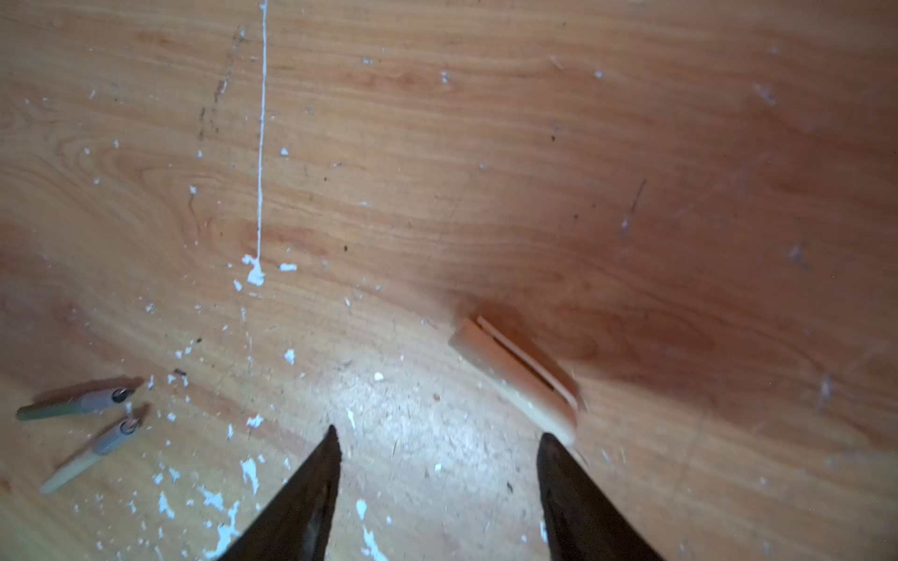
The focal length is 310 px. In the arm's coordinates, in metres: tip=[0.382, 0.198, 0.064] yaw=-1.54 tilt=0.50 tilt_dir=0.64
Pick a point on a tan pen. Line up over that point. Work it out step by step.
Tan pen: pixel (123, 431)
Spot straight below the gripper: (466, 387)
Offset right in the image ≈ -0.213 m
Offset up in the image ≈ -0.046 m
Image right, in the arm's axes = (cos(yaw), sin(yaw)) = (cos(-1.54), sin(-1.54)) = (0.031, -1.000)
Image up, in the arm's axes = (-sin(yaw), cos(yaw)) = (1.000, 0.031)
Move = offset right · image right + offset up · image up = -0.213 · (0.031, -1.000) + (-0.046) · (1.000, 0.031) = (-0.053, 0.212) m
Goal = tip + move = (0.382, 0.198) + (-0.053, 0.212) = (0.329, 0.410) m
Distance to move = √((-0.053)² + 0.212²) = 0.219 m
Lined up to begin with (within 0.02 m)? 0.219 ≥ 0.02, so no
